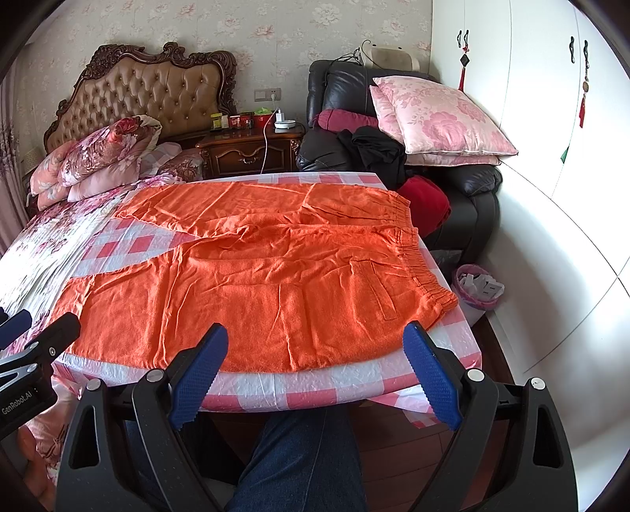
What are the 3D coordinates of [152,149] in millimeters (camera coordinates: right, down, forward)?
(-1022, -709, 1150)

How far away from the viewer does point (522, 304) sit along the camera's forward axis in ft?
2.39

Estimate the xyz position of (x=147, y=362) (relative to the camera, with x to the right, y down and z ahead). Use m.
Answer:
(-0.231, 0.135, 0.255)

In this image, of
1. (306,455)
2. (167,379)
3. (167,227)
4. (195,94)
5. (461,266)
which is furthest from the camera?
(195,94)

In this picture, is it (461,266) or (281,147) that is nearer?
(461,266)

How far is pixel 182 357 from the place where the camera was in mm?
79

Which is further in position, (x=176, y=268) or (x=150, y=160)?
(x=150, y=160)

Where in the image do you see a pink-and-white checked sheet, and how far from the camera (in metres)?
(299, 388), 0.255 metres

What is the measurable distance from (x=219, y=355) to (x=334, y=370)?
202 mm

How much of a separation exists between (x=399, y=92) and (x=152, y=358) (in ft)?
3.75

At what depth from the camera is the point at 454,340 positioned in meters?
0.28

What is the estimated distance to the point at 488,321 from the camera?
94.9cm

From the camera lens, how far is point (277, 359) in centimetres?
27.8

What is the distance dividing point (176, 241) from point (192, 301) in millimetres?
166

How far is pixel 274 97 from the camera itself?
4.230 feet

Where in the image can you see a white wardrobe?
(543, 118)

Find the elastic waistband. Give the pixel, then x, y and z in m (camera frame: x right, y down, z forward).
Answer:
[417,252], at (0.183, -0.019, 0.412)

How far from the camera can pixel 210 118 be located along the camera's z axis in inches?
49.45

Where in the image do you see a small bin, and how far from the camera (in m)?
(478, 288), 0.815 m

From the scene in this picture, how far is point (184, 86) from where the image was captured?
107.5cm

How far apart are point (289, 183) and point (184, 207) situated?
0.28 meters
